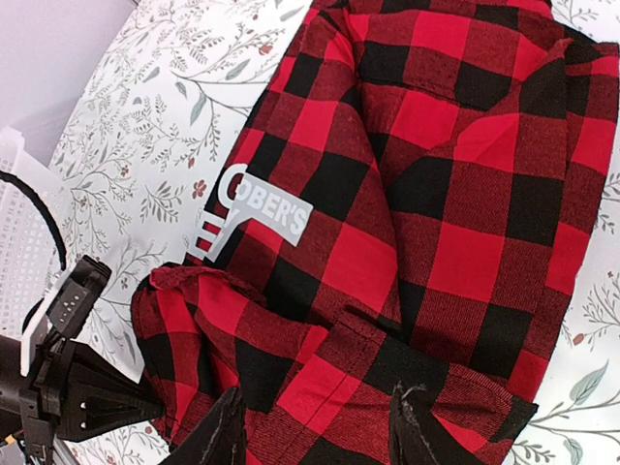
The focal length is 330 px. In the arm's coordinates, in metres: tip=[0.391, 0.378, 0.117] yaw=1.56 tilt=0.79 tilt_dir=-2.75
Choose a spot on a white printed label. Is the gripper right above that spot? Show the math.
White printed label: pixel (258, 215)
Where the gripper would land: (369, 365)
Offset right in the picture ≈ -0.078 m
Offset up in the picture ≈ 0.098 m
Picture right, in the arm's axes = (cos(yaw), sin(yaw)) = (cos(1.56), sin(1.56)) = (0.011, 1.000)
Picture up, in the arm's axes = (-sin(yaw), cos(yaw)) = (-1.000, 0.011)
Move = offset right × picture right + offset up × picture up = -0.078 × (0.011, 1.000) + 0.098 × (-1.000, 0.011) = (-0.099, -0.077) m
Target = tip + move = (0.391, 0.378) + (-0.099, -0.077) = (0.292, 0.301) m
Length of the move = √((-0.099)² + (-0.077)²) = 0.125 m
Lined up (within 0.02 m)? 0.125 ≥ 0.02, so no
